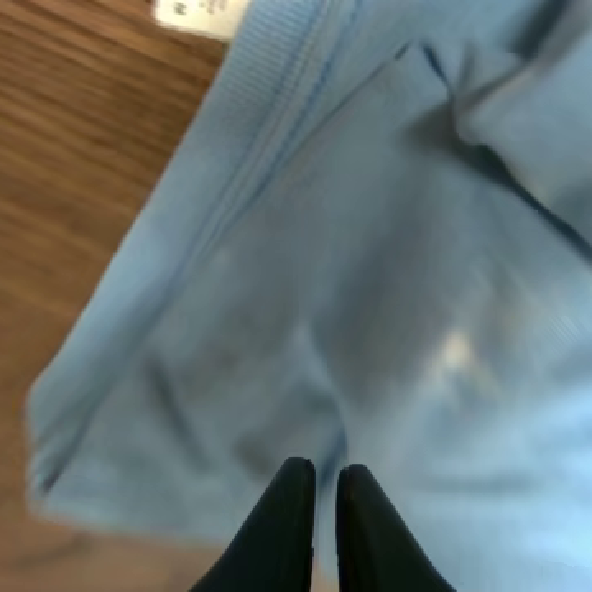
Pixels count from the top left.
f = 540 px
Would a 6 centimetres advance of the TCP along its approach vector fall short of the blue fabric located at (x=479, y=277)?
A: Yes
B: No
B
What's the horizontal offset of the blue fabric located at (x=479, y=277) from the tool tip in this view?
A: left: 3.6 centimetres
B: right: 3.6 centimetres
B
